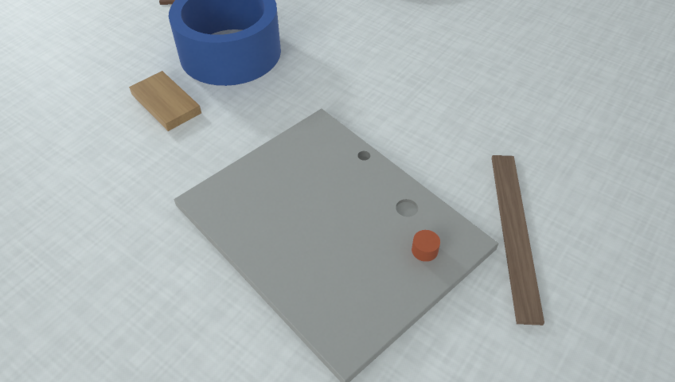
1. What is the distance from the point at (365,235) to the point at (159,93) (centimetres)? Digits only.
23.6
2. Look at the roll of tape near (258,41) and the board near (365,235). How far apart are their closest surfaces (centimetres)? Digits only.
7.7
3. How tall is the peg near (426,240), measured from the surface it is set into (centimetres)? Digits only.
1.2
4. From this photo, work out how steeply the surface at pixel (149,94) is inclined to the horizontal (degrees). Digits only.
0
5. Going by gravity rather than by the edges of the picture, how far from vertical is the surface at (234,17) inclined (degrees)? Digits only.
0
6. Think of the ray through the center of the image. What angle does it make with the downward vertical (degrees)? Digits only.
39
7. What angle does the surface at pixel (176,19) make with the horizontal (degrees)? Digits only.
0
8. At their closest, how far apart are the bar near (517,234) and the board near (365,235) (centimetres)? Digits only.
0.6
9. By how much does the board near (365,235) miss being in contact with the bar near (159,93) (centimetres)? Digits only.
7.4
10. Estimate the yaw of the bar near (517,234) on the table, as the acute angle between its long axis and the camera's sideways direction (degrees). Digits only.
87
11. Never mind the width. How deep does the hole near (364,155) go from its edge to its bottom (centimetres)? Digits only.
0.7
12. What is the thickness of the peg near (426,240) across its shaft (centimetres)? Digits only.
1.9
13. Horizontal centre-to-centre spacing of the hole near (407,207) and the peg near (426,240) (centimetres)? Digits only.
3.9
